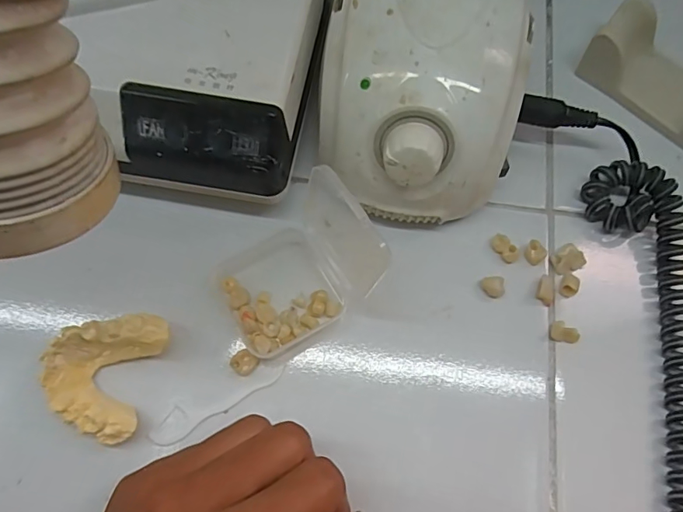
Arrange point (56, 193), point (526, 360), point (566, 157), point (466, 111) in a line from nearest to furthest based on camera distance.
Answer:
1. point (56, 193)
2. point (466, 111)
3. point (526, 360)
4. point (566, 157)

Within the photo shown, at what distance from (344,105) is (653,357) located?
21.0 cm

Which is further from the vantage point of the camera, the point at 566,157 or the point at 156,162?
the point at 566,157

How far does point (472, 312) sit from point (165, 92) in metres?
0.19

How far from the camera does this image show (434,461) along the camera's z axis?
0.23 m

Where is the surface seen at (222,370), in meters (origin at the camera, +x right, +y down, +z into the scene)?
(-0.061, 0.059, 0.243)

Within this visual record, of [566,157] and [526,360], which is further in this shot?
[566,157]

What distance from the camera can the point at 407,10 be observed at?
218mm

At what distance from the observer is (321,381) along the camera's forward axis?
241 mm

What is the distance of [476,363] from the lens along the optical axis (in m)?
0.25

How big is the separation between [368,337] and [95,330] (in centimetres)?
13.4

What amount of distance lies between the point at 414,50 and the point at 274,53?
0.217 feet

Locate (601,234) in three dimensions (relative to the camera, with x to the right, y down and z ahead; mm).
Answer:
(152, -13, 271)

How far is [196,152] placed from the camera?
0.745ft

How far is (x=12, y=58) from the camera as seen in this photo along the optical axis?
0.12 metres

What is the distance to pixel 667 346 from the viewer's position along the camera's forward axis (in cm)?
24.3

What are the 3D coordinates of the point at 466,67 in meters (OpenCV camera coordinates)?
(0.057, -0.086, 0.217)

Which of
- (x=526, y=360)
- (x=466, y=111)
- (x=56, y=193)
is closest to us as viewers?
(x=56, y=193)

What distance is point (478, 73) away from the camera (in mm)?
217

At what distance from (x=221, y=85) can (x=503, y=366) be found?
0.648 ft

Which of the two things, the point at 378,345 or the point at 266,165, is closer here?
the point at 266,165

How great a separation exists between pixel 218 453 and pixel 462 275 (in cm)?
15.4

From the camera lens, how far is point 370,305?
25.1 cm
